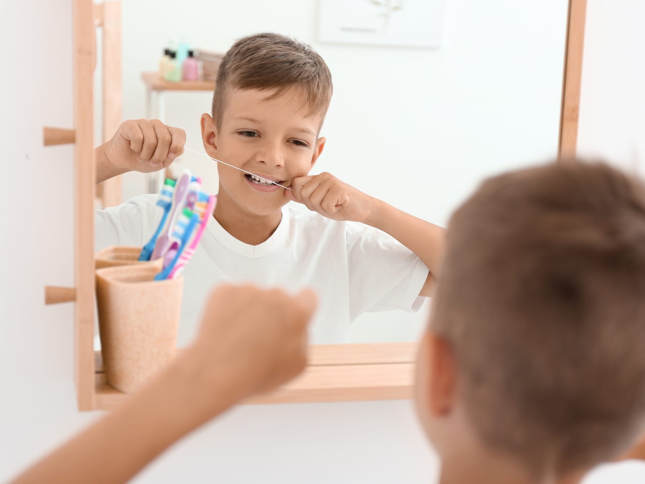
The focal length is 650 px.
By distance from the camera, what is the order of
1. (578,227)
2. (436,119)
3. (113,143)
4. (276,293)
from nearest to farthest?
(578,227) → (276,293) → (113,143) → (436,119)

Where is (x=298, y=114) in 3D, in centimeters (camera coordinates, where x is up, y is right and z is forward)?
(15, -3, 74)

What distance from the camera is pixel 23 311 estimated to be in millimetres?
670

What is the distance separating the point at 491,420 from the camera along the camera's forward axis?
0.37 metres

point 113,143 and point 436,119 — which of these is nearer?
point 113,143

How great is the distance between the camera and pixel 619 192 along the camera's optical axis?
346 millimetres

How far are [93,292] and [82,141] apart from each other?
0.14 meters

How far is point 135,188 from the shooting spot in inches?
27.6

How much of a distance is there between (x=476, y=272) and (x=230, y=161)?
44 centimetres

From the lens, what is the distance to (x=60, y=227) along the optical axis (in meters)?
0.66

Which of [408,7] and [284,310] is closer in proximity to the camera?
[284,310]

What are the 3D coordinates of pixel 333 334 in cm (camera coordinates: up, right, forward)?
(-11, 1, 79)

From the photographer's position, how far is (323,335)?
0.78 m

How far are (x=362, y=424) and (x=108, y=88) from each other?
46 cm

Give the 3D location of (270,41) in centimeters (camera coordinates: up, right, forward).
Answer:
(22, -6, 73)

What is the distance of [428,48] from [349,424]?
46 centimetres

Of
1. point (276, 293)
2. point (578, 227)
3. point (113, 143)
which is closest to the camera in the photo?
point (578, 227)

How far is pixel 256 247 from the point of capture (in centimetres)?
77

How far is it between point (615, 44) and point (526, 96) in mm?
140

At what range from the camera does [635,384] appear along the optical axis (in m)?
0.35

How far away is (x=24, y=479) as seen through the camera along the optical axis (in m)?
0.38

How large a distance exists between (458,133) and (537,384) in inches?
20.7

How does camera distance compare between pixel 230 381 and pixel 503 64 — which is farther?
pixel 503 64
